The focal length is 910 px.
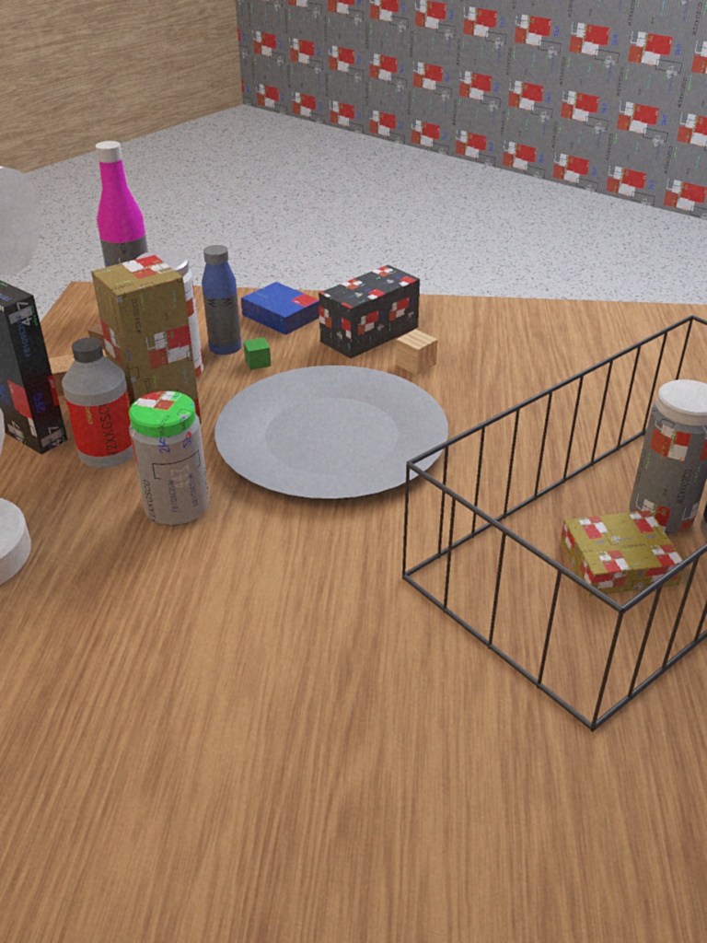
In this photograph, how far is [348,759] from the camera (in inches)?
27.27

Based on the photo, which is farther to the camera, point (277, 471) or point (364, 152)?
point (364, 152)

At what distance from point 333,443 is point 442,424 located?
12.4 centimetres

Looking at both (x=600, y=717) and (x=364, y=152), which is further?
(x=364, y=152)

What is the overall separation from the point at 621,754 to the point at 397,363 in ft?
1.964

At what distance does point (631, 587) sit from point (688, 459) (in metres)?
0.129

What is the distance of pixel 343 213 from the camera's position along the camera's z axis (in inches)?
131.73

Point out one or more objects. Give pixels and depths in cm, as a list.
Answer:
- block (416,352): 111.9 cm
- bottle (98,406): 94.0 cm

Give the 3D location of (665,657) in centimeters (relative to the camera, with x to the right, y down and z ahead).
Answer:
(25.6, 15.3, 74.7)

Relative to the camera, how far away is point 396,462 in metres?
0.976

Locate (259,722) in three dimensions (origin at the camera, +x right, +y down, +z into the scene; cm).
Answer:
(-7.5, 19.9, 72.0)

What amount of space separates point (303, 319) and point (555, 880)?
2.659 ft

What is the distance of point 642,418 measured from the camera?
1.059 meters

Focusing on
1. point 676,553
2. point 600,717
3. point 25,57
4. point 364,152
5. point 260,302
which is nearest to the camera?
point 600,717

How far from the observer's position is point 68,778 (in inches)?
26.78

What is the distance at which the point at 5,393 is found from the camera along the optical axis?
3.242 ft

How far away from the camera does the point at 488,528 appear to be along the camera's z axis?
902 mm

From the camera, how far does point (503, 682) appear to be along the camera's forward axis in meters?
0.751
